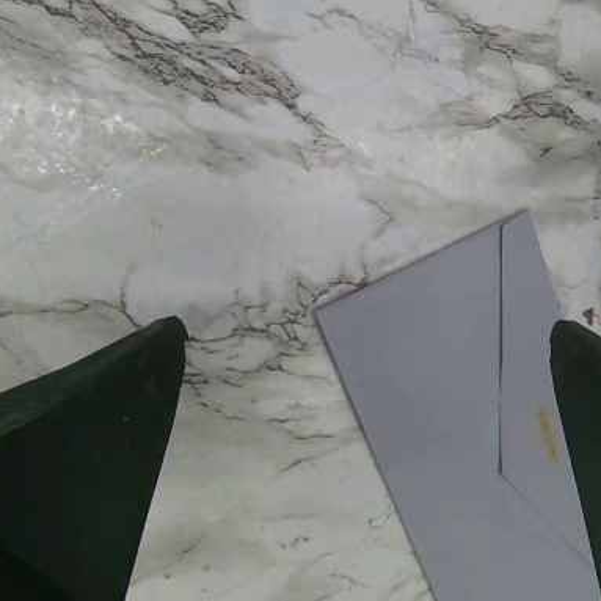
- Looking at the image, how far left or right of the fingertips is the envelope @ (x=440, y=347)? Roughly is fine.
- Looks like 3 centimeters right.
